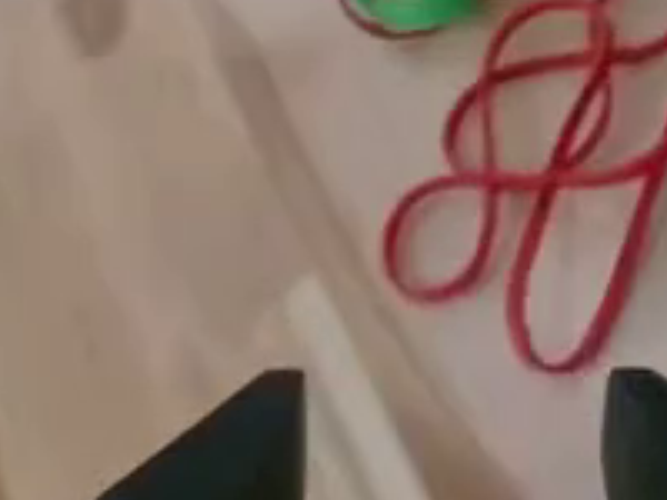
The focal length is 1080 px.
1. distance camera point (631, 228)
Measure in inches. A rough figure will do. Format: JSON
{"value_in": 7}
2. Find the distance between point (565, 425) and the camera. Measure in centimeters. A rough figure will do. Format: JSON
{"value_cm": 18}
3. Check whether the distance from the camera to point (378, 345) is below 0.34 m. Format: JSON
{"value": true}
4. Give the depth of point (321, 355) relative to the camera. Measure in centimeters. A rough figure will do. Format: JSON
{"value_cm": 21}
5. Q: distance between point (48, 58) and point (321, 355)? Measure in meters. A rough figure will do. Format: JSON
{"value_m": 0.13}
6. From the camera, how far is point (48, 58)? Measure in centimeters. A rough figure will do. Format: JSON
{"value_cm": 29}
